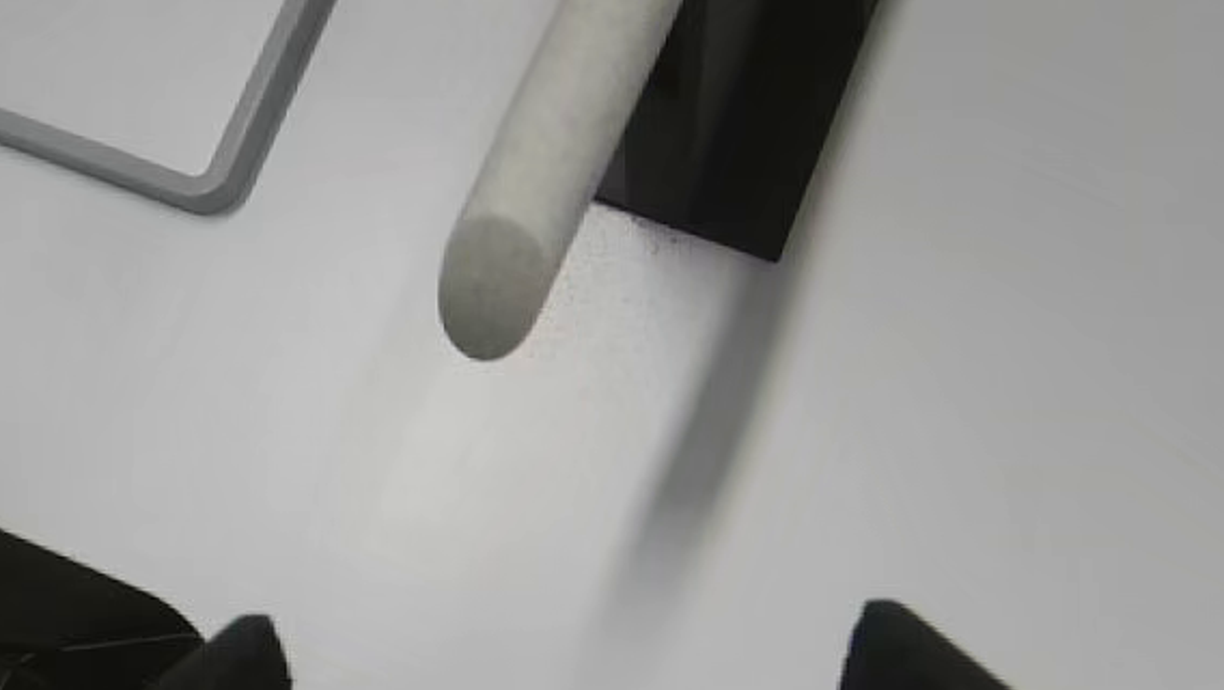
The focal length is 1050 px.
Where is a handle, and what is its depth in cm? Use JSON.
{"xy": [580, 91], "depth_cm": 16.6}
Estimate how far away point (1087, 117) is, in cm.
31.2
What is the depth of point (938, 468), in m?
0.303
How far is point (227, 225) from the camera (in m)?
0.328
